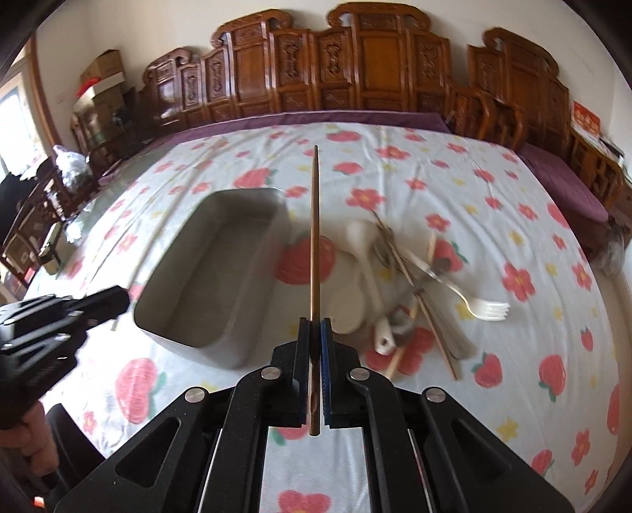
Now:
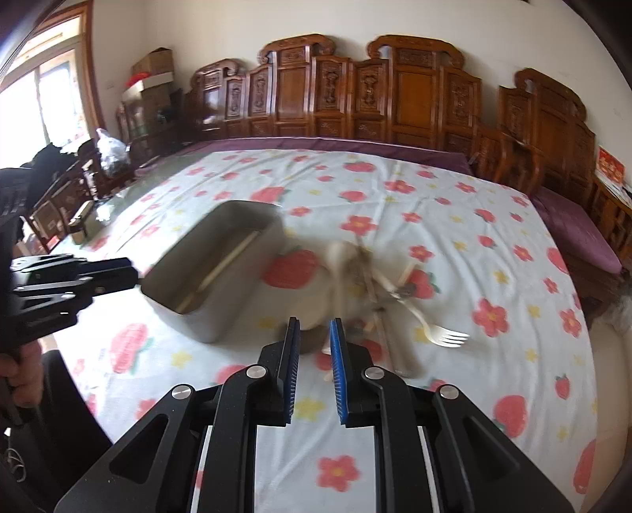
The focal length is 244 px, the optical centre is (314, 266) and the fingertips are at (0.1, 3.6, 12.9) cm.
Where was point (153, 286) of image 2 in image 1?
[148, 312]
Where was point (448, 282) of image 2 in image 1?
[472, 250]
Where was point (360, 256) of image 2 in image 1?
[381, 234]
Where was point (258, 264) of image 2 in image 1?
[271, 261]
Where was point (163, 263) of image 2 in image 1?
[153, 281]
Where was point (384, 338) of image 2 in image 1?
[430, 321]
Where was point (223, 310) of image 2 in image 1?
[246, 325]
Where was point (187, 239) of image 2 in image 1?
[176, 246]
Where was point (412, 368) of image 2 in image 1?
[463, 348]
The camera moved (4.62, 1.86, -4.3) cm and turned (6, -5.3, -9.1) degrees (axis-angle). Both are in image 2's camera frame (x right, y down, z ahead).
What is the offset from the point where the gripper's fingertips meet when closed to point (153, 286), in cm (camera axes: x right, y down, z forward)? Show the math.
Match in image 1: (148, 312)
Lens distortion: large, but it has little effect on this depth
Without the rotation = (148, 312) rotated by (-6, 5.3, 9.1) degrees = (170, 311)
Parallax in y = 311 − 286 = 25 px
Pixels from centre = 311 − 266 = 45 px
Depth = (focal length × move down − pixels from centre × move ahead) / parallax = (244 × 1.86 − 45 × (-4.3)) / 25 = (453.84 − (-193.5)) / 25 = 647.34 / 25 = 25.9 cm
Right of the camera ≈ -20.3 cm
Down from the camera ≈ 2.6 cm
From the fingertips = (right, down, depth) − fingertips = (-20.3, 2.6, 25.9) − (0.1, 3.6, 12.9) = (-20.4, -1.0, 13.0) cm
Between the fingers? no
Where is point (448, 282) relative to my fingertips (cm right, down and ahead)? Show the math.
Match in image 1: (472, 250)
Lens distortion: too large to triangulate
Estimated depth ≈ 28.1 cm
Right of the camera ≈ 17.4 cm
Down from the camera ≈ 2.1 cm
From the fingertips = (right, down, depth) − fingertips = (17.4, 2.1, 28.1) − (0.1, 3.6, 12.9) = (17.3, -1.5, 15.2) cm
Between the fingers? no
